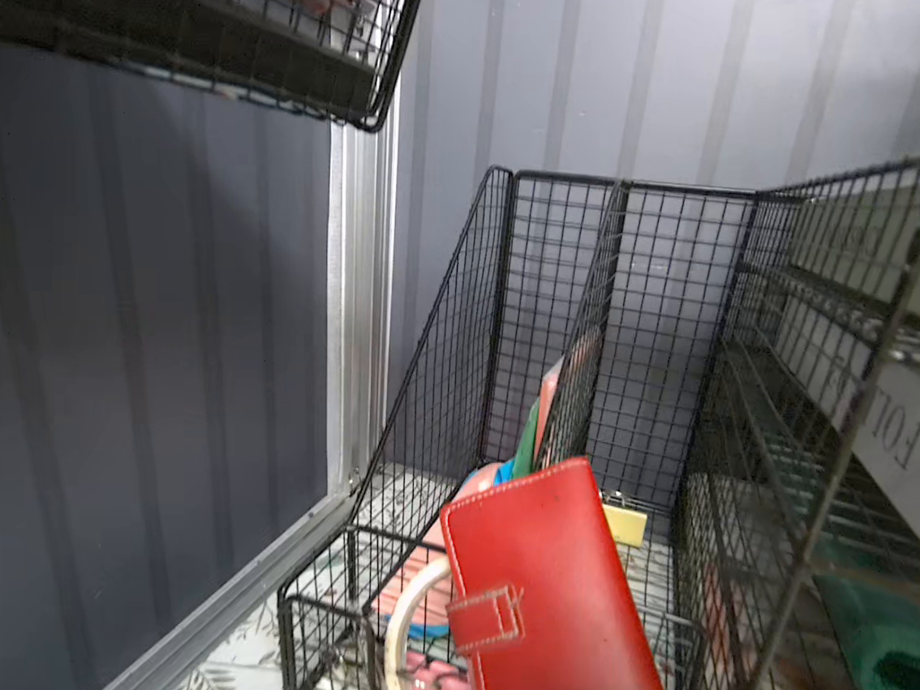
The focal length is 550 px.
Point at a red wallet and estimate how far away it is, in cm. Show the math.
Location: (543, 615)
Opposite edges: (457, 650), (630, 594)
Apparent size = √((630 − 457)² + (650 − 594)²) = 182 px
Actual size ≈ 7.4 cm
Depth = focal length × actual size ÷ apparent size = 550 × 7.4 ÷ 182 = 22.4 cm
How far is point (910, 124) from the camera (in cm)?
36.0
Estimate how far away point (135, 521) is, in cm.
33.3
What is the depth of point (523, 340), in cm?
49.8
